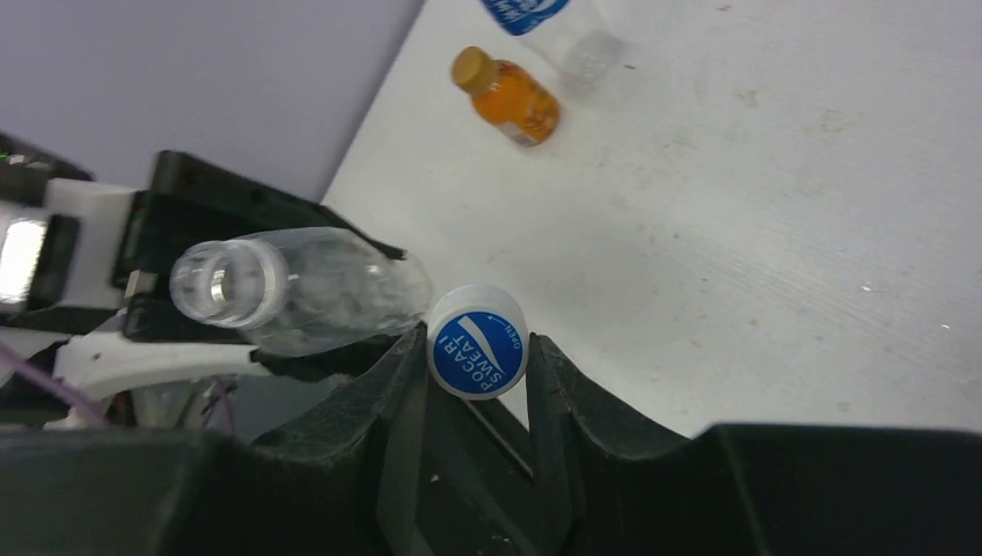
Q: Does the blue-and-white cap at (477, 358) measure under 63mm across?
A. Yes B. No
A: A.
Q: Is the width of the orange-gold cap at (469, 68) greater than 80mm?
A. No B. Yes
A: A.
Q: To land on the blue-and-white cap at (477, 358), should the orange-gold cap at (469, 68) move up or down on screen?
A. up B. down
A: B.
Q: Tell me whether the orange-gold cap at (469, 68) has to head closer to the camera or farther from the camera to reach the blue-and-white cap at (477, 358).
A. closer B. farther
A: A.
